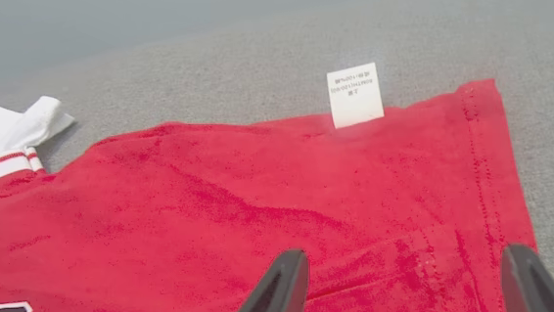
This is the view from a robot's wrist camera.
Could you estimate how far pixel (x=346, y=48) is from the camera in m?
0.325

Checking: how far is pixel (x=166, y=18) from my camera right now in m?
0.777

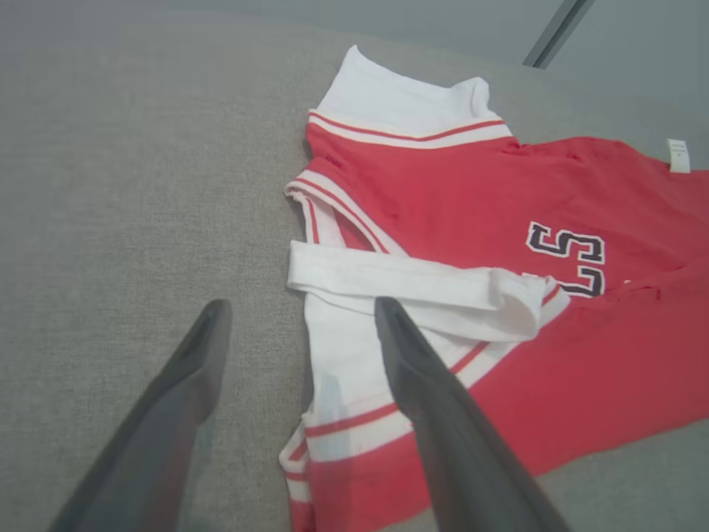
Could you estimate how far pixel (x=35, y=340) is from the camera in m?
0.130

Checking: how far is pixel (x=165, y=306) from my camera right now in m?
0.154

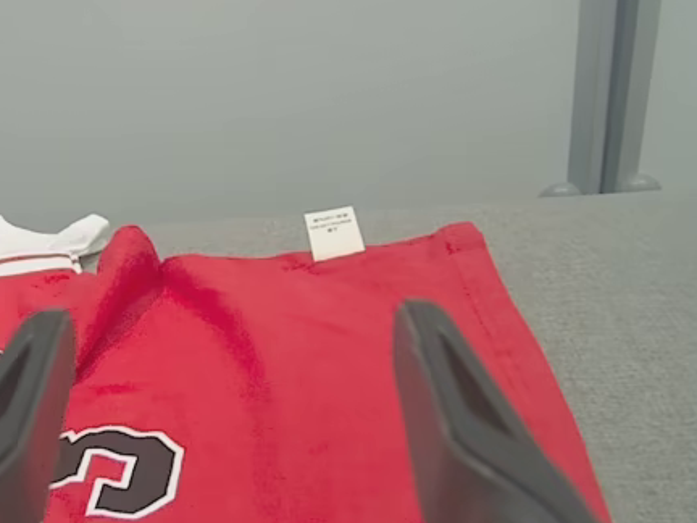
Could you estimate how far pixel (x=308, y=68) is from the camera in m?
0.718

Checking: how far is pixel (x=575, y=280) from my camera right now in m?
0.384

